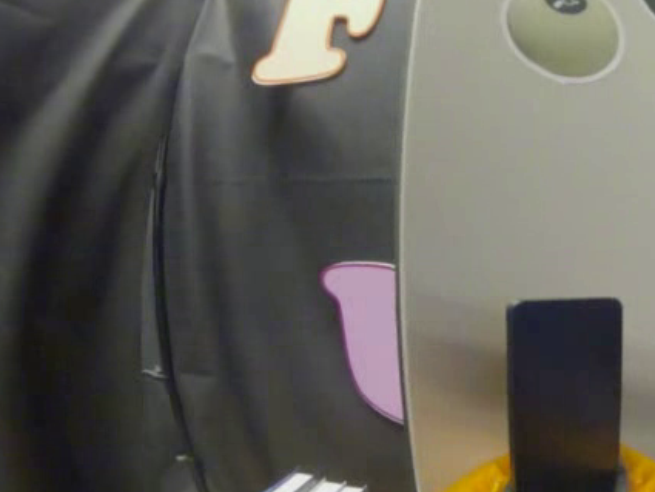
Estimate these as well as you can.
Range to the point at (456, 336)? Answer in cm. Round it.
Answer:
Approx. 14 centimeters
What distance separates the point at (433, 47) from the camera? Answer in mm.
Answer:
Approx. 154 millimeters
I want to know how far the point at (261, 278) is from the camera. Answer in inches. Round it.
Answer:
Approx. 28 inches
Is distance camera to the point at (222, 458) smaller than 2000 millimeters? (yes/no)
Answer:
Yes
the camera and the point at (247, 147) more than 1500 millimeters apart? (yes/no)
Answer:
No
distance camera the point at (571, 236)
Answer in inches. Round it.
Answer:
Approx. 6 inches
